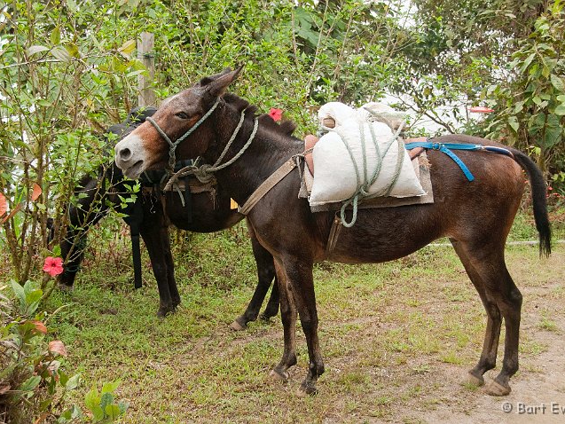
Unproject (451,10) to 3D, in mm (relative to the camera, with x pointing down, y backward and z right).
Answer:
(-4314, -12662, 3621)

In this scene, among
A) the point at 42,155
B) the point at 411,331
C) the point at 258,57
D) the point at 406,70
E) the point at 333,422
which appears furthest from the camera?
the point at 406,70

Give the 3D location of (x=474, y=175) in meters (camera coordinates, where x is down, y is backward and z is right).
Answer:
(-0.24, -3.90, 1.26)

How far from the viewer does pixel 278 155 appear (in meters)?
4.18

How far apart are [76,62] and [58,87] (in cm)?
58

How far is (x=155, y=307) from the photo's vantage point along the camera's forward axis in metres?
5.88

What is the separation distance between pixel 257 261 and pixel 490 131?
6.32 metres

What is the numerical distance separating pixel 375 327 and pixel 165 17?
11.8 feet

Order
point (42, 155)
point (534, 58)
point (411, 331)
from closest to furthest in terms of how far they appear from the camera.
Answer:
point (42, 155)
point (411, 331)
point (534, 58)

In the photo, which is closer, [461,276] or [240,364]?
[240,364]

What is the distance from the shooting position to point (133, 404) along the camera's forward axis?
3.96 metres

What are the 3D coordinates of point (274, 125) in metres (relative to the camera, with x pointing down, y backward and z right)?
(-0.63, -4.29, -0.06)

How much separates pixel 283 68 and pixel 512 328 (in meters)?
4.10

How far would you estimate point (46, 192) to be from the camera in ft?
15.2

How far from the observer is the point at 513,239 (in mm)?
8786

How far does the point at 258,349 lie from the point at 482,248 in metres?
2.07

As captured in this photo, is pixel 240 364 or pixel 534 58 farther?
pixel 534 58

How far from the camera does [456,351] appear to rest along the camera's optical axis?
4826 mm

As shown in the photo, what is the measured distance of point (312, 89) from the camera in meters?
8.49

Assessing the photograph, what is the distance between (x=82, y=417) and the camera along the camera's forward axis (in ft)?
8.20

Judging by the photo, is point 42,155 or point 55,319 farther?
point 55,319

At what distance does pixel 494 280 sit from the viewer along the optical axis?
3.96 m

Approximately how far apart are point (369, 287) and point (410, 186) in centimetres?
296
